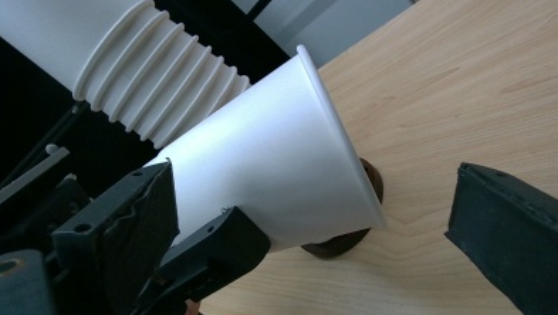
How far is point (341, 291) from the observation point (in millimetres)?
249

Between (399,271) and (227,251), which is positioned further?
(399,271)

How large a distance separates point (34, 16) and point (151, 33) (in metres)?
0.063

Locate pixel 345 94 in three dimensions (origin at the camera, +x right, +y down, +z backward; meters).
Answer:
(0.096, -0.091, -0.443)

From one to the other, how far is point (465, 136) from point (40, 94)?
4.912 feet

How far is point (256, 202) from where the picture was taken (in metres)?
0.114

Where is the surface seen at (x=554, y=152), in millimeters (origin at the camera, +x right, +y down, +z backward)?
(166, -3, -182)

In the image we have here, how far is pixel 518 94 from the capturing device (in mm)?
223

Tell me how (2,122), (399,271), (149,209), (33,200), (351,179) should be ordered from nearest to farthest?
(149,209), (351,179), (33,200), (399,271), (2,122)

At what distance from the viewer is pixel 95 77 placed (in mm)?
190

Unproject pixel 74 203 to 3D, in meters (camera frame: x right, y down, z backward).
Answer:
(-0.117, 0.026, -0.178)

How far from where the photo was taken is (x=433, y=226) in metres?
0.217

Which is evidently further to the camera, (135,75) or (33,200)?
(135,75)

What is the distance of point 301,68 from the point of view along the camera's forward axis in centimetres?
11.1

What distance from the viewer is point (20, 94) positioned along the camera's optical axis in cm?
122.0

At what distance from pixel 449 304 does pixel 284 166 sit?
149 mm

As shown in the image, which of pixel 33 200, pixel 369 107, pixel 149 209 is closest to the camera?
pixel 149 209

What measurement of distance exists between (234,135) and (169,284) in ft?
0.198

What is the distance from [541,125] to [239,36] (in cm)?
155.4

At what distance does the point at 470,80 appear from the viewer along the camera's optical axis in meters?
0.268

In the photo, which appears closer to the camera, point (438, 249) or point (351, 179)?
point (351, 179)

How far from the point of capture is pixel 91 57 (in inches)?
7.19

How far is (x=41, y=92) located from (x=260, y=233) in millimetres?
1486
